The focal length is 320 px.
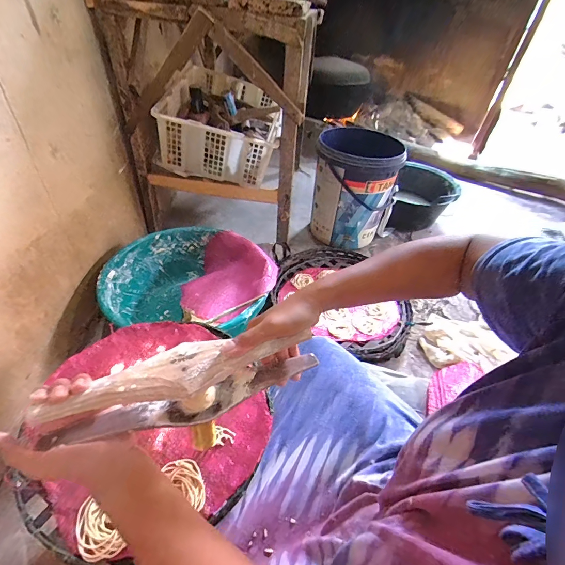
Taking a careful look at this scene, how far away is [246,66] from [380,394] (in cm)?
86.7

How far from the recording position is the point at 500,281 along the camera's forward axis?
343mm

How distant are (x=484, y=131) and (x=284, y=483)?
7.643 ft

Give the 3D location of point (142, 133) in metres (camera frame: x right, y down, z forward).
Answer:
(-0.434, -0.461, 1.004)

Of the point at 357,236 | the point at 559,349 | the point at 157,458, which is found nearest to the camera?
the point at 559,349

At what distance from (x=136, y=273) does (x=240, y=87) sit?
81.9 cm

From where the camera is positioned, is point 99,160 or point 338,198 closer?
point 99,160

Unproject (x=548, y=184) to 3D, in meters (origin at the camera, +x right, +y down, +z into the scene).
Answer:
(1.518, -0.561, 1.852)

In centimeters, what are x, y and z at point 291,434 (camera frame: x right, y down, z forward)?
(1.5, 27.4, 58.8)

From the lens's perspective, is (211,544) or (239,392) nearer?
(211,544)

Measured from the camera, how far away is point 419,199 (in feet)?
4.550

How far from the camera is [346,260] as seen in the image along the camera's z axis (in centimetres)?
119.5

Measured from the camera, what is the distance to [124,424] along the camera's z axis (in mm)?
362

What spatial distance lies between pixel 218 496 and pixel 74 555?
167mm

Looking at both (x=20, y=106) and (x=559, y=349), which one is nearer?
(x=559, y=349)

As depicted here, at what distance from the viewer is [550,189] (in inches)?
71.05

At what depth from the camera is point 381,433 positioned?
571 millimetres

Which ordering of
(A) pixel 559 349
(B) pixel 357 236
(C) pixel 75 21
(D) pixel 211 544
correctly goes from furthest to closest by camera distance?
1. (B) pixel 357 236
2. (C) pixel 75 21
3. (D) pixel 211 544
4. (A) pixel 559 349

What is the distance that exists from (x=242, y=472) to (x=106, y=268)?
0.669 meters

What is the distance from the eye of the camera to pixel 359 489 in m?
0.487

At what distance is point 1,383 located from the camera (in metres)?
0.639

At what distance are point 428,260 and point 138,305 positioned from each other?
847 mm

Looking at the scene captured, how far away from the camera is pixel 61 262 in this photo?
2.567 ft
